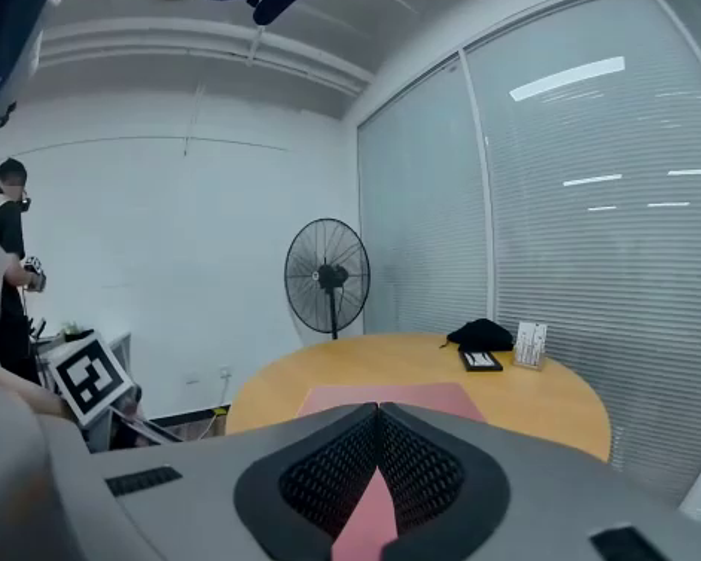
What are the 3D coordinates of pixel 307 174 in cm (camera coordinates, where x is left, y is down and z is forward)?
(36.8, -86.9, 178.3)

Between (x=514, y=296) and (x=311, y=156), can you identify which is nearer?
(x=514, y=296)

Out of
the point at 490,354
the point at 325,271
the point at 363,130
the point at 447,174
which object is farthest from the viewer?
the point at 363,130

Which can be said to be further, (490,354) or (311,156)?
(311,156)

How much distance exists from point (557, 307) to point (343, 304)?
1251 mm

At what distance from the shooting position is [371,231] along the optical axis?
1.671 meters

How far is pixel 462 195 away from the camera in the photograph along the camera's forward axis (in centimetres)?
101.2

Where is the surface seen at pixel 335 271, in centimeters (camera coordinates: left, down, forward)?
(10.1, -6.0, 151.2)

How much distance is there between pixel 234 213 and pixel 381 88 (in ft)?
4.802

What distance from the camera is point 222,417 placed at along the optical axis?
1.434 metres

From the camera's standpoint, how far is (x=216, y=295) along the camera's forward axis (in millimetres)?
1480

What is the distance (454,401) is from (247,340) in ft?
4.974

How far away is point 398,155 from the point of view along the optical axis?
4.543ft

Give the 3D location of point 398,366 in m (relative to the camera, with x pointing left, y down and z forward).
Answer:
(-0.147, 0.276, 0.673)

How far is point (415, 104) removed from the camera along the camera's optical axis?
1.217 m

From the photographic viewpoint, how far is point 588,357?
21.06 inches

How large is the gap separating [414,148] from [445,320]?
1069 mm

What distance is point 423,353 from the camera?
76.6cm

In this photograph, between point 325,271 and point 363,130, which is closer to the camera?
point 325,271

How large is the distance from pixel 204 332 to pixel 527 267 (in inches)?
75.40

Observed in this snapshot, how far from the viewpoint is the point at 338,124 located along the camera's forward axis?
1.923m

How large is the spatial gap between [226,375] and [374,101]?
2.372 meters

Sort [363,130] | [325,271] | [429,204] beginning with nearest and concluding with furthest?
1. [429,204]
2. [325,271]
3. [363,130]
